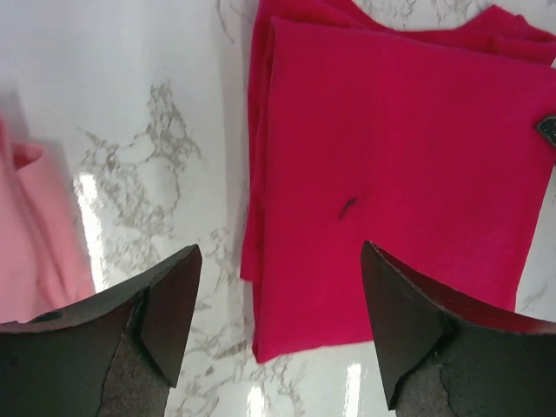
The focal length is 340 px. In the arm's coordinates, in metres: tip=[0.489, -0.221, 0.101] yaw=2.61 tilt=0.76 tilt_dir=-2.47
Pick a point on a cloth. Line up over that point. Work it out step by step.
Cloth: pixel (394, 139)
Where the gripper would land: (239, 216)
Error right in the image: about 0.097 m
Error up in the image: about 0.050 m
Image right, in the arm's axes = (cos(yaw), sin(yaw)) = (cos(2.61), sin(2.61)) = (-0.862, 0.507)
Image up, in the arm's axes = (-sin(yaw), cos(yaw)) = (-0.507, -0.862)
Move = error right * image right + error up * image up = 0.097 * (-0.862, 0.507) + 0.050 * (-0.507, -0.862) = (-0.109, 0.006) m
Goal = tip + move = (0.489, -0.221) + (-0.109, 0.006) = (0.380, -0.215) m
Distance to move = sqrt((-0.109)^2 + 0.006^2) = 0.109 m
Lined up to begin with (within 0.02 m)? 0.109 >= 0.02, so no
